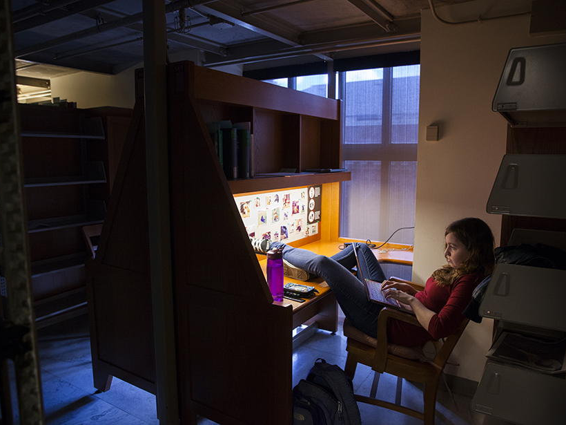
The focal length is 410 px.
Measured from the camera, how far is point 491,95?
2.56m

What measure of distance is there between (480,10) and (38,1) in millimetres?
3044

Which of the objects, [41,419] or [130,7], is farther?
[130,7]

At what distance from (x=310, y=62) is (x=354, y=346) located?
10.3ft

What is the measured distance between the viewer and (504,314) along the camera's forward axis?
1.47 meters

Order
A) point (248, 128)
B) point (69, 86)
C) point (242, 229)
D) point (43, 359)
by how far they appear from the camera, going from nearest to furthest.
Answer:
point (242, 229)
point (248, 128)
point (43, 359)
point (69, 86)

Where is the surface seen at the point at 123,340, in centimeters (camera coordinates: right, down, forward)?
(-97, 78, 252)

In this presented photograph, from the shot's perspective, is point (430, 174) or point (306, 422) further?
point (430, 174)

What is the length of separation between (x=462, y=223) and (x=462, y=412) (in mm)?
1285

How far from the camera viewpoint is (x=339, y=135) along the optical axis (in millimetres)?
3698

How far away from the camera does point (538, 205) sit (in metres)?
1.39

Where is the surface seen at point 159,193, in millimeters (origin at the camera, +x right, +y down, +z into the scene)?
(-656, -99, 2187)

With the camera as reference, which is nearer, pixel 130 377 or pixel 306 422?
pixel 306 422

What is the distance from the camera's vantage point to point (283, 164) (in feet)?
10.8

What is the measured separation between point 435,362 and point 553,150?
1.28m

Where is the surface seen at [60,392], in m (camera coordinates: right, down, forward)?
(-1.48, 1.20, 2.76)

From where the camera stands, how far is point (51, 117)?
413cm

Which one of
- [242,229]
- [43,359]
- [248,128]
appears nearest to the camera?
[242,229]

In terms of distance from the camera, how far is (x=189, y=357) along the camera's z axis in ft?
7.50

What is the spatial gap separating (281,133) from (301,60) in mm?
1566

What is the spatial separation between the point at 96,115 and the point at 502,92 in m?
3.98

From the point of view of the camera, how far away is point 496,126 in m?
2.56

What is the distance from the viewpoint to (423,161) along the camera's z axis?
282cm
